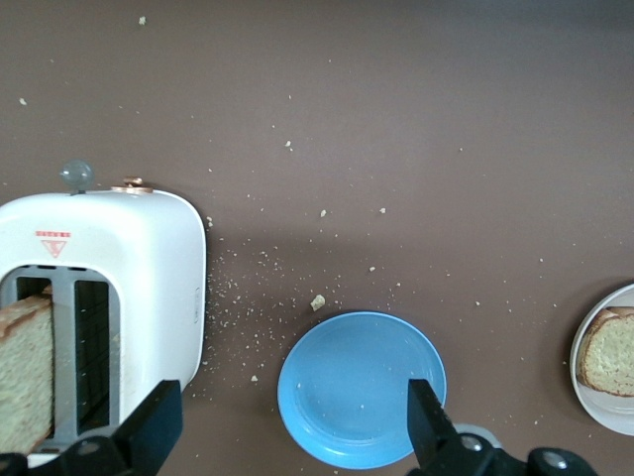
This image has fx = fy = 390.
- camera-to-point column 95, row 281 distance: 30.8 centimeters.
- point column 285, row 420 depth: 44.5 centimeters.
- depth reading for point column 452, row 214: 44.4 centimeters.
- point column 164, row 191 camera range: 42.0 centimeters.
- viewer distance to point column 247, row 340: 45.6 centimeters.
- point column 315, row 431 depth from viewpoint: 46.5 centimeters.
